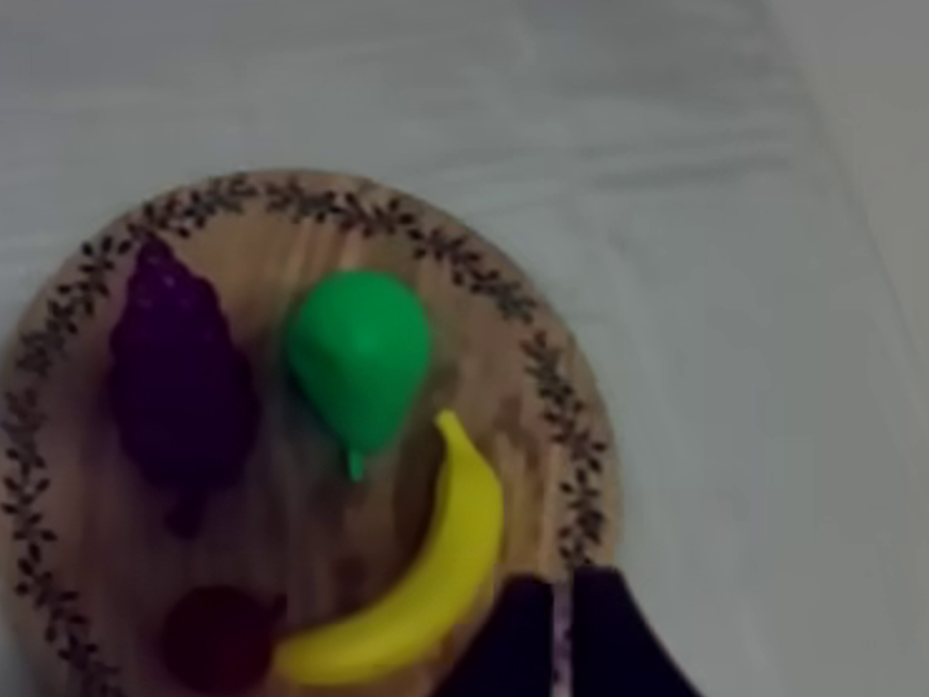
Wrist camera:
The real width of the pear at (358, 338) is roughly 6.2 cm.
